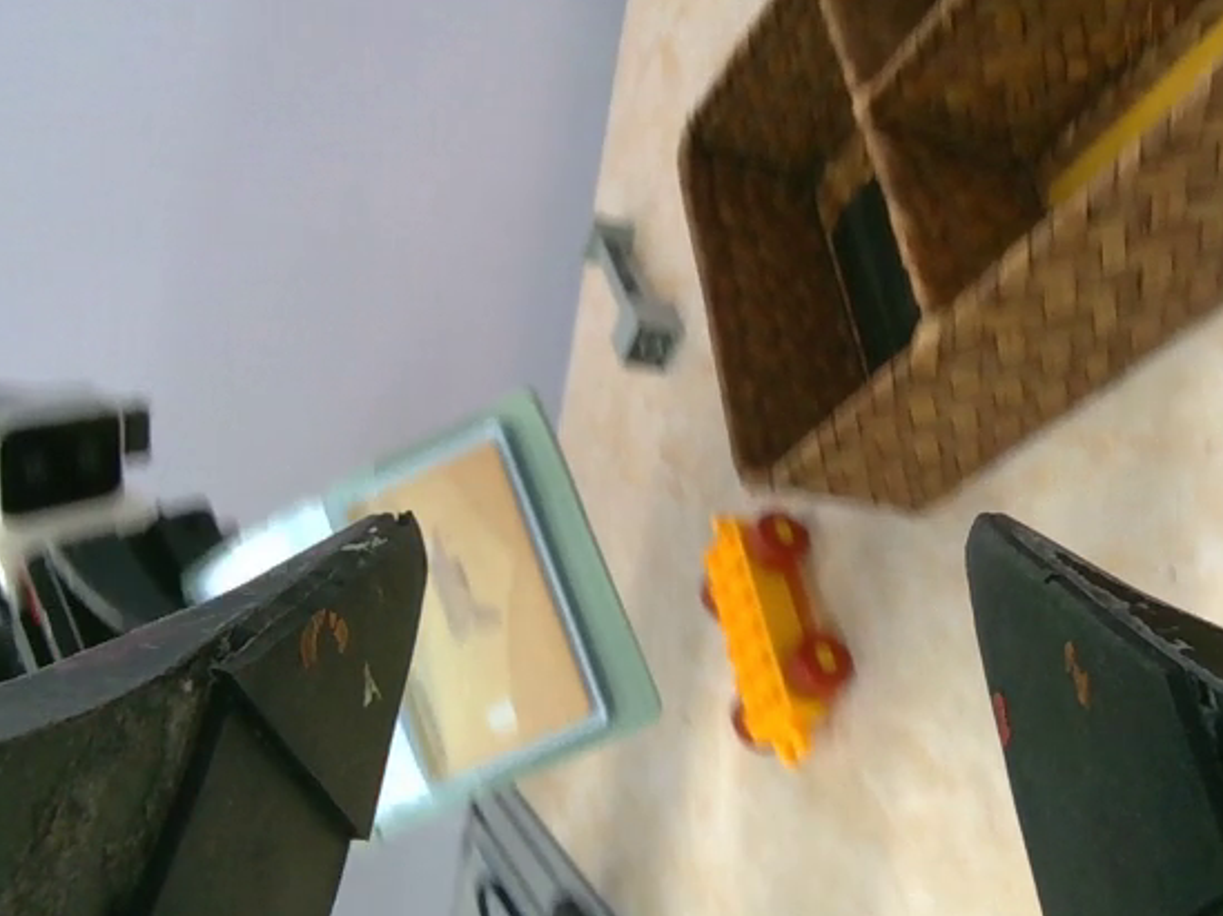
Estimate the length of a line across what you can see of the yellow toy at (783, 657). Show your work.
True size ≈ 10.1 cm
Opposite edges: (750, 523), (807, 752)
Size in the image = √((807 − 750)² + (752 − 523)²) = 236 px
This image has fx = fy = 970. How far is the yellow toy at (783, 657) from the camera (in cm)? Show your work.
Distance = focal length × true size / size in the image = 970 × 10.1 / 236 = 41.5 cm
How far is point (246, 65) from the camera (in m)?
0.689
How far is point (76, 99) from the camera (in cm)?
64.1
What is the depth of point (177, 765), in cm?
8.0
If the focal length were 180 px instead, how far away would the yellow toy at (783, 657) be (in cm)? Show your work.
Distance = focal length × true size / size in the image = 180 × 10.1 / 236 = 7.7 cm
